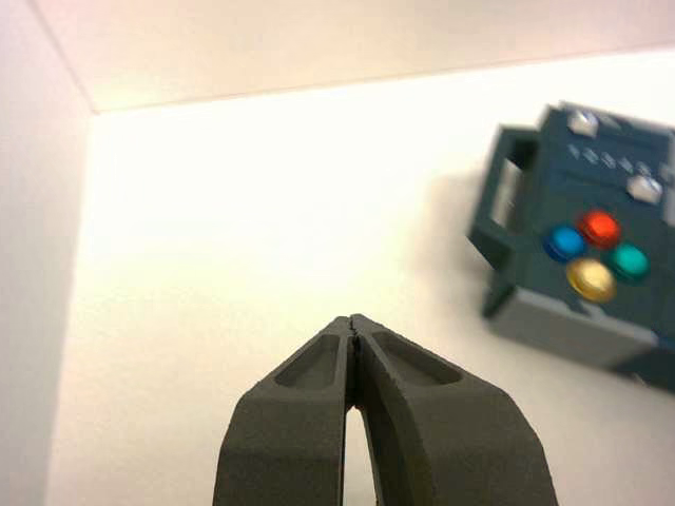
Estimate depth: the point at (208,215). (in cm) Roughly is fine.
49 centimeters or so.

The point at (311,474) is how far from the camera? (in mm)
It's roughly 69 millimeters from the lens.

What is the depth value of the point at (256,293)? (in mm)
445 millimeters from the camera.

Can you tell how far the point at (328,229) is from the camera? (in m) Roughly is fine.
The depth is 0.48 meters.

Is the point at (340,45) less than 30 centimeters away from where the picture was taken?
Nope.

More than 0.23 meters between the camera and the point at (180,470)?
Yep.

